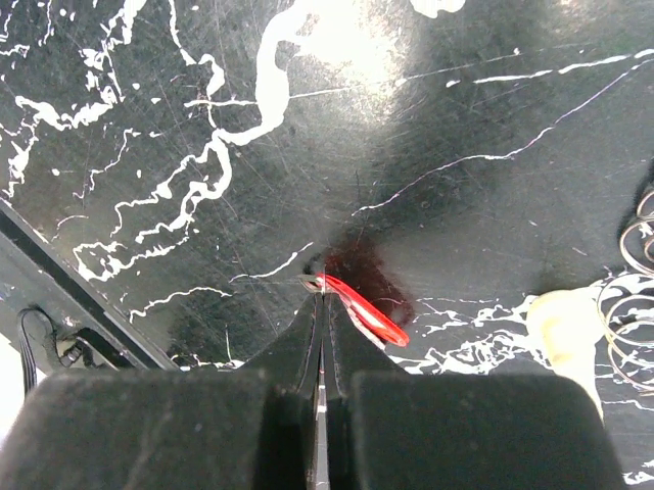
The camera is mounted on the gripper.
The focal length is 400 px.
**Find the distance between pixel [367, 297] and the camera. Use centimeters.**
16.9 cm.

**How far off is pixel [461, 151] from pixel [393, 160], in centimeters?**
2.1 cm.

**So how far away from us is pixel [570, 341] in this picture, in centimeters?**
12.6 cm.

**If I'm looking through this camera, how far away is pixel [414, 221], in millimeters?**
141 mm.

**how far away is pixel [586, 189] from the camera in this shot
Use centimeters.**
11.6 cm.

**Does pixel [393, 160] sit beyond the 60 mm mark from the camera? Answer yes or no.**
Yes.

